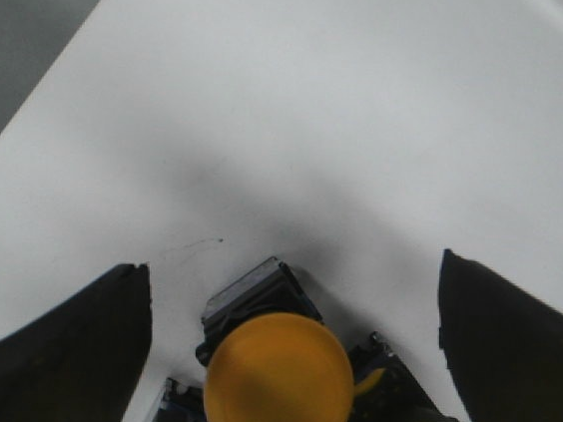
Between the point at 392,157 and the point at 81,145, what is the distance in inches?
4.85

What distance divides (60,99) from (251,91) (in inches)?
2.82

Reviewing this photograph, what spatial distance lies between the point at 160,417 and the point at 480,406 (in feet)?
0.39

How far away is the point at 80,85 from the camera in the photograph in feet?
0.61

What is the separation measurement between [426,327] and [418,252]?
0.03m

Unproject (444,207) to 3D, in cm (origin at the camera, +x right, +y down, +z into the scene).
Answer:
(6.9, -0.2, 20.6)

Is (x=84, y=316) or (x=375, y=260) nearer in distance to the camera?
(x=84, y=316)

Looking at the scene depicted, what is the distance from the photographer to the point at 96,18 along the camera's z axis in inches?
7.27

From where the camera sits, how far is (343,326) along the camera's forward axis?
0.21 metres

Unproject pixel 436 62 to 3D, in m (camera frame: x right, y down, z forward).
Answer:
(0.065, -0.062, 0.201)

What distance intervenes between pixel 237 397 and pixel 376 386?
0.218ft

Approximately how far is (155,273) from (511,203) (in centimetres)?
15.2

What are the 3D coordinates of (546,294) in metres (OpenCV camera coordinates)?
(0.116, 0.036, 0.215)

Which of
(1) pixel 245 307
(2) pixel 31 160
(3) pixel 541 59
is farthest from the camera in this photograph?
(3) pixel 541 59

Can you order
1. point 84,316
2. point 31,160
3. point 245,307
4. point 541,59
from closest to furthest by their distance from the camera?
point 84,316
point 245,307
point 31,160
point 541,59

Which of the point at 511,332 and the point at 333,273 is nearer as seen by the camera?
the point at 511,332

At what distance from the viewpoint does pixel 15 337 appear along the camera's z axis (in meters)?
0.08

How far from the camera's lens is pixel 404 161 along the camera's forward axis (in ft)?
0.67

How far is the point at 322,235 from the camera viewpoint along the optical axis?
0.662 ft

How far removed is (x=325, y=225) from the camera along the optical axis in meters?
0.20

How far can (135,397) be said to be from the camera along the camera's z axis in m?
0.20

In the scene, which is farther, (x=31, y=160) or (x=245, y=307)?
(x=31, y=160)

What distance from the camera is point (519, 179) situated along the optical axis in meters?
0.21
